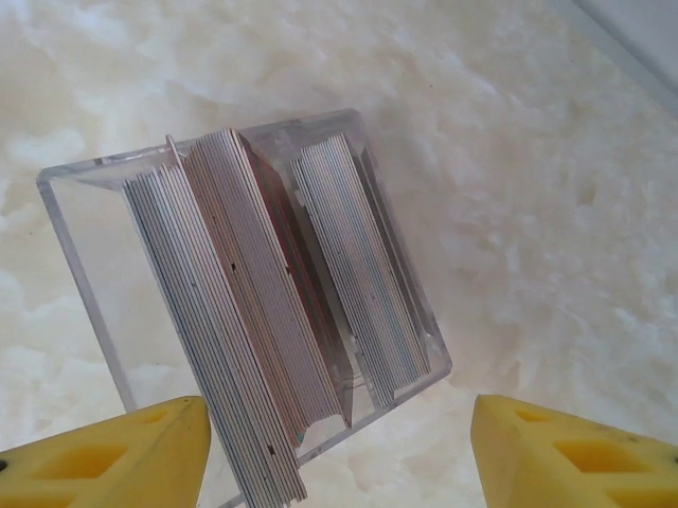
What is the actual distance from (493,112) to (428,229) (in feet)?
0.250

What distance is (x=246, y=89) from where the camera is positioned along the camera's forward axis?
187 mm

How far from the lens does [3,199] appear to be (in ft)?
0.517

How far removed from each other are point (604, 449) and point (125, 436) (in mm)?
82

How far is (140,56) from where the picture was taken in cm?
17.5

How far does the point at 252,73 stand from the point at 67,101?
0.251 ft

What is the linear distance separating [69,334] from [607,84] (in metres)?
0.310

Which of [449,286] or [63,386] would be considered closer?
[63,386]

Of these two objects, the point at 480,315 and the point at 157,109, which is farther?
the point at 480,315

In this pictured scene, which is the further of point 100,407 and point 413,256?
point 413,256

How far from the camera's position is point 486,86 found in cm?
22.3

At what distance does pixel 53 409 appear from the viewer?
0.157 m

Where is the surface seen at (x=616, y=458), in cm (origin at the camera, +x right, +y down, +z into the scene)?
(4.6, 3.3, 6.8)

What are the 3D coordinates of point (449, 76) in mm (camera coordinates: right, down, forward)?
(58, -95, 217)

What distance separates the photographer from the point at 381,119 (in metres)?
0.204

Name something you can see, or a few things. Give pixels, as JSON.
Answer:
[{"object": "cards", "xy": [265, 318]}, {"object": "clear box", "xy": [85, 243]}]

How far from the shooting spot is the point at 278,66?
7.54 inches

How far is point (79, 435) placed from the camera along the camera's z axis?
7.2 centimetres
